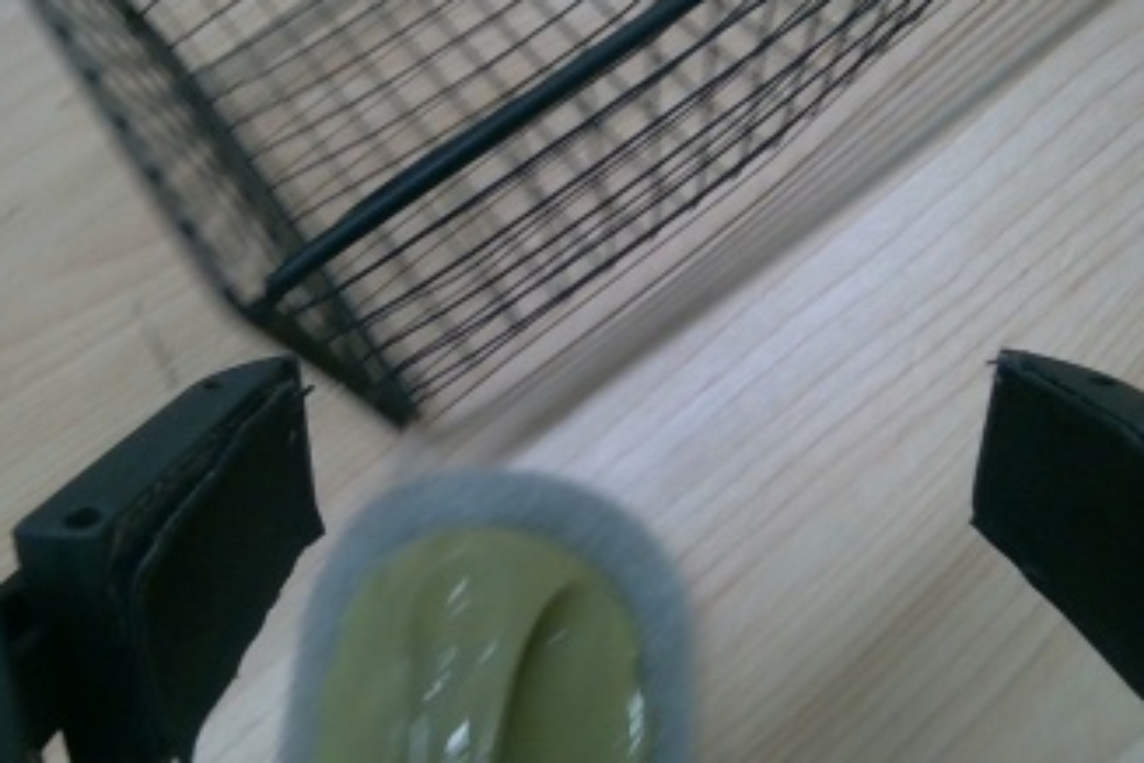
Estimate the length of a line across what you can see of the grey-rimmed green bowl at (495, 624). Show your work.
Physical size ≈ 8.8 cm
Edge pixels: (302, 617), (687, 617)
Size in the image = 687 - 302 = 385 px
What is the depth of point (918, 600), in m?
0.16
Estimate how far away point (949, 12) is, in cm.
20.8
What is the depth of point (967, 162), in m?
0.19
